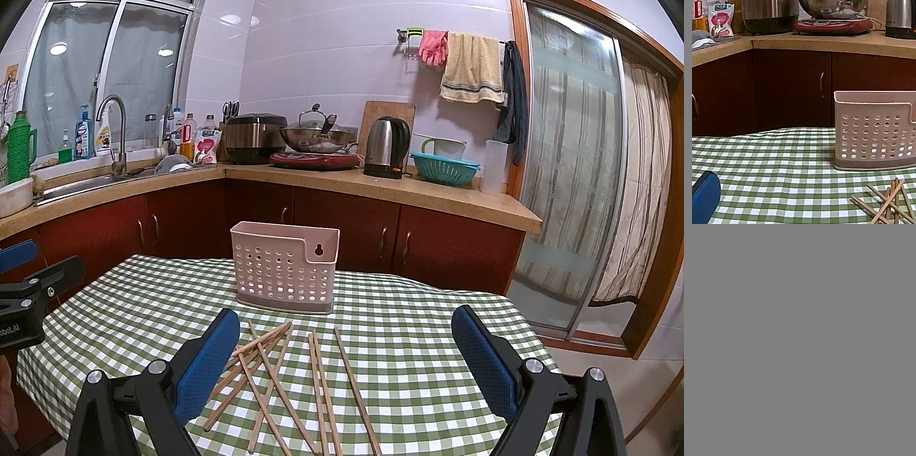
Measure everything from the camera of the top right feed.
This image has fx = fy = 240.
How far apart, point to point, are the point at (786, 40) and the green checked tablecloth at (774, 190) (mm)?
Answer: 638 mm
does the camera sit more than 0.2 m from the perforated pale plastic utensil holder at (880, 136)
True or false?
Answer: true
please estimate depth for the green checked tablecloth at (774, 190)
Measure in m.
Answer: 0.426 m
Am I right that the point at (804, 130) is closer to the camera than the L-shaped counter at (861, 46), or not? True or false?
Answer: true
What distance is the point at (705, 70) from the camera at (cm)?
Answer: 78.5 cm
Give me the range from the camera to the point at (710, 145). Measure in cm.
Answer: 57.6 cm
